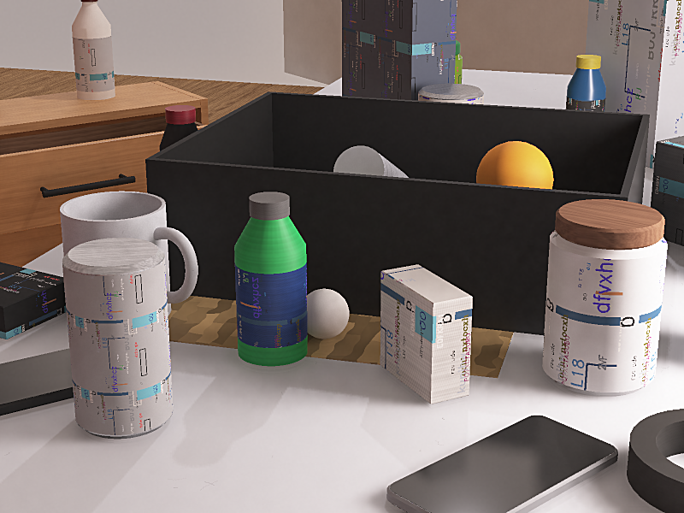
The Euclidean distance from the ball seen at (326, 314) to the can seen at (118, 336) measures 20.7 centimeters.
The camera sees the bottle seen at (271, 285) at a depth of 86.8 centimeters.
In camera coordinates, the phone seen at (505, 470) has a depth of 72.7 centimeters.
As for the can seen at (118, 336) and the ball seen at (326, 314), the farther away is the ball.
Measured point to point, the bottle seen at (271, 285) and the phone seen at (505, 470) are 23.6 centimeters apart.
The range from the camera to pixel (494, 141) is 120.8 centimeters.
